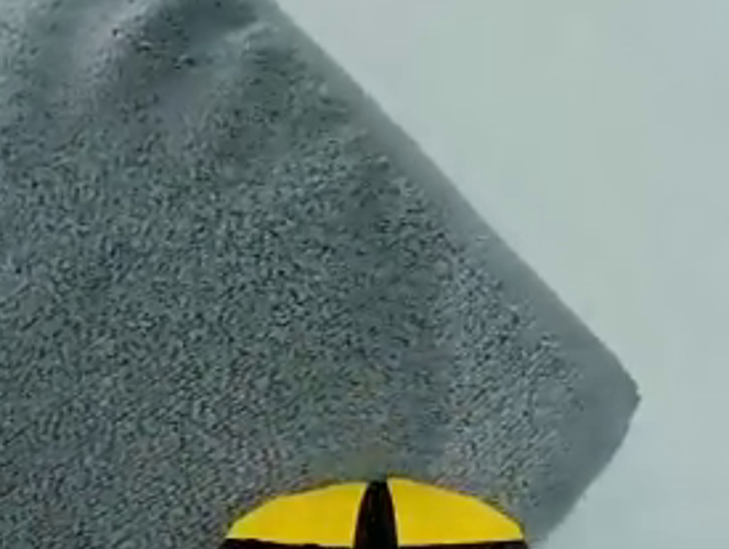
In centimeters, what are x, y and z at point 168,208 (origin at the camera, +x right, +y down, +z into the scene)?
(-4.9, -1.6, 13.4)

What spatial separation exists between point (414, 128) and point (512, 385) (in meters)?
0.08

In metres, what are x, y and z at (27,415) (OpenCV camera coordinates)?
(-0.080, 0.035, 0.114)

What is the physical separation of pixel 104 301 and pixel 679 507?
15.9 cm

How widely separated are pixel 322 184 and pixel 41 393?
87 mm

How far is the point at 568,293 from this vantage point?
146mm

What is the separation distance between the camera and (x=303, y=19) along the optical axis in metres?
0.17

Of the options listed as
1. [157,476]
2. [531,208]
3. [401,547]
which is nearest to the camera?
[401,547]

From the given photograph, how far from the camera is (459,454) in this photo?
0.393 ft

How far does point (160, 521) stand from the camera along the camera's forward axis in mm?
110

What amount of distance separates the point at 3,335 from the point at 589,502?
0.501 feet

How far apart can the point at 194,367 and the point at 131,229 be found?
3.9 cm

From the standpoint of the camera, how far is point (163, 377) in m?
0.12

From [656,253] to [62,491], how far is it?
17.3cm

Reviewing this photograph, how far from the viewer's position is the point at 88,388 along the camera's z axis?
0.12 metres

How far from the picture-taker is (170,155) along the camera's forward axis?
0.455ft

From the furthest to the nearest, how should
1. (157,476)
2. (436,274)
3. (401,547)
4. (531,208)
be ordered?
(531,208), (436,274), (157,476), (401,547)

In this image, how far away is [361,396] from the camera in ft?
0.41

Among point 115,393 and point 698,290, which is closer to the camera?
point 115,393

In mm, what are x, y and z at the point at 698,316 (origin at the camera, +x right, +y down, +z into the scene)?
(100, 14, 148)

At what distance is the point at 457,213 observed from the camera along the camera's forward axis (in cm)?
14.0

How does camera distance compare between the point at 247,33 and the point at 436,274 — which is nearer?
the point at 436,274

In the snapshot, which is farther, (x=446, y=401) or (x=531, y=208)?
(x=531, y=208)
